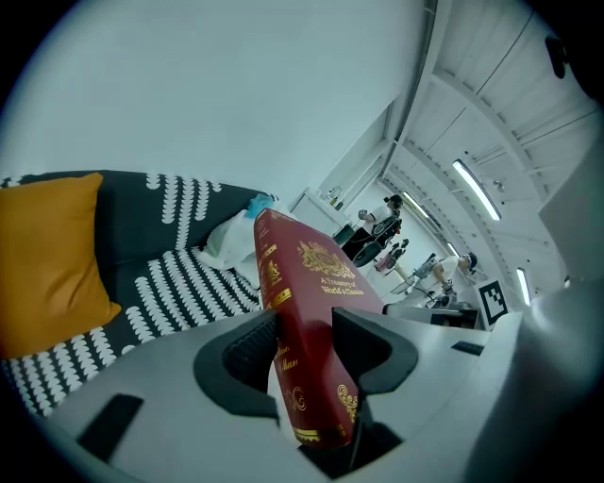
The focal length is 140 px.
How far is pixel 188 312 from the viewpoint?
0.350m

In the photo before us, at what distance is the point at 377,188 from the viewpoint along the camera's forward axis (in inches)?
180.33

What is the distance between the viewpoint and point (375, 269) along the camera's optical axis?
14.056ft

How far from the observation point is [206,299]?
0.425 metres

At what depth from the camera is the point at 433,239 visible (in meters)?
4.031

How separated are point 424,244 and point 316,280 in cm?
587.5

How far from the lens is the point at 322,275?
0.428 feet

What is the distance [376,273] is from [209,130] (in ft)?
15.652

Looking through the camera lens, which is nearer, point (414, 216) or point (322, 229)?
point (322, 229)

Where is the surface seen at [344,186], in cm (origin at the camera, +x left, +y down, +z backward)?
(-82.8, -109.4, -265.5)

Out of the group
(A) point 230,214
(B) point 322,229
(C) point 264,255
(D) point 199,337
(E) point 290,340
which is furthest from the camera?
(B) point 322,229

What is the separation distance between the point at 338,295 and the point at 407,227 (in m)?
5.683

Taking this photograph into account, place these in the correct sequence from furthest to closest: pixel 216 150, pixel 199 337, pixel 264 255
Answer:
pixel 216 150
pixel 264 255
pixel 199 337

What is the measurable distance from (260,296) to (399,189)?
17.859 ft

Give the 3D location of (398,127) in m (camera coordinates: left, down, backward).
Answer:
(-1.673, -1.994, -1.813)

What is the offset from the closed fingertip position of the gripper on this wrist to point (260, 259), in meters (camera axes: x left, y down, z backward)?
(0.046, -0.037, -0.015)

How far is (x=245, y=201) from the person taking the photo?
0.691m

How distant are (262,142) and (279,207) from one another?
1.414ft

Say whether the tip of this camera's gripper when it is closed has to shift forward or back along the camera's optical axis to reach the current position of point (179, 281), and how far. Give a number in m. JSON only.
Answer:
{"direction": "forward", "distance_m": 0.289}

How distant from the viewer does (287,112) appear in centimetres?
51.7

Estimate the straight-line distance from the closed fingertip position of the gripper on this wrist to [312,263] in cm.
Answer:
4.0

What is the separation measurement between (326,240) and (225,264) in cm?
52.5

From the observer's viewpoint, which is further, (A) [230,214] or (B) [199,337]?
(A) [230,214]

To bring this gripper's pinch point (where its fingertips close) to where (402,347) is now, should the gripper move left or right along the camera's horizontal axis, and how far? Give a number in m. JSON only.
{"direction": "right", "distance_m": 0.032}

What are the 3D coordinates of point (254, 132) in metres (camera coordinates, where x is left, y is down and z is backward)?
(0.203, -0.455, -0.491)

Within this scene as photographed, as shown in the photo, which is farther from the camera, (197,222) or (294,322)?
(197,222)

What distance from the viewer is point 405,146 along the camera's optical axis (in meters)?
2.190
